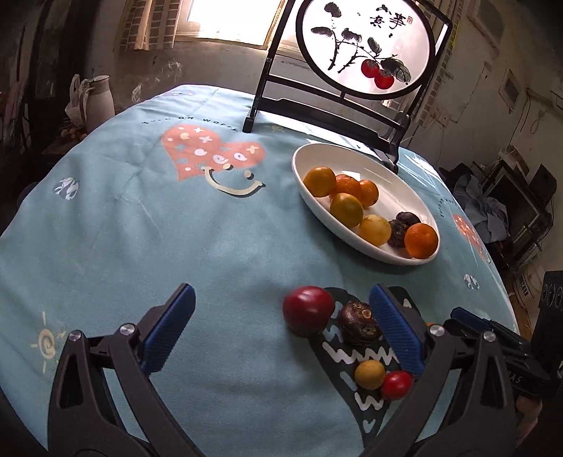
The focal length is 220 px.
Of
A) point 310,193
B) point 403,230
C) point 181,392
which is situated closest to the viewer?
point 181,392

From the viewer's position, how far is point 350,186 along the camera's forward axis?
0.846 feet

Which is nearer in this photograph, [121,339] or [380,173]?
[121,339]

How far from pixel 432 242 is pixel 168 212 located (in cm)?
29.0

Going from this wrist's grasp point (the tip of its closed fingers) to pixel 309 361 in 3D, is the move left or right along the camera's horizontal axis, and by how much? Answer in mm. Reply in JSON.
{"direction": "right", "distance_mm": 22}

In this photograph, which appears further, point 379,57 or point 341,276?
point 379,57

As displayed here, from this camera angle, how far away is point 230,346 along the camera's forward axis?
134mm

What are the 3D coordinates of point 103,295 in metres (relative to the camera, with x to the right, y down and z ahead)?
(-0.139, 0.057, 0.119)

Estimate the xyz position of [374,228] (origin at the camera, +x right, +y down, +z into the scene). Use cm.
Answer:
(10.2, 0.6, 22.3)

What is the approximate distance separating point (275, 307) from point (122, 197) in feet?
0.612

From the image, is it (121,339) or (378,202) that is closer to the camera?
(121,339)

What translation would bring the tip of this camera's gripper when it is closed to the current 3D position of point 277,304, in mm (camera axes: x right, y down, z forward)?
(-3, 33, 39)

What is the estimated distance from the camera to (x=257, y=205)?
243mm

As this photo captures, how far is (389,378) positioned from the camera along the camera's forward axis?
0.421 feet

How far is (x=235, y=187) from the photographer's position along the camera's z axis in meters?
0.250

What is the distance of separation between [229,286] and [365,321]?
11.6cm

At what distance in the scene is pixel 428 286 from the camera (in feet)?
0.764

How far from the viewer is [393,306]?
8.5cm

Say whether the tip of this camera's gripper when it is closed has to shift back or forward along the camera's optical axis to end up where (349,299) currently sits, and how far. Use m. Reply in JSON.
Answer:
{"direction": "forward", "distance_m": 0.061}

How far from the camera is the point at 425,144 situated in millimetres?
1034

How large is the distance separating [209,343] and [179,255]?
0.078m

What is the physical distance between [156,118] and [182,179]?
7.30 inches

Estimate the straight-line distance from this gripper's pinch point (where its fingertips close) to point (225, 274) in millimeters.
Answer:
63

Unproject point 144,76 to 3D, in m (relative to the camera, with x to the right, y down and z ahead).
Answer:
(-0.718, -0.766, 0.763)

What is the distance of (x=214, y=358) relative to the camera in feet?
0.407

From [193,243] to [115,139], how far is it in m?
0.218

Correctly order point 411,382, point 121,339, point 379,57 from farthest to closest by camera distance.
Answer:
point 379,57, point 411,382, point 121,339
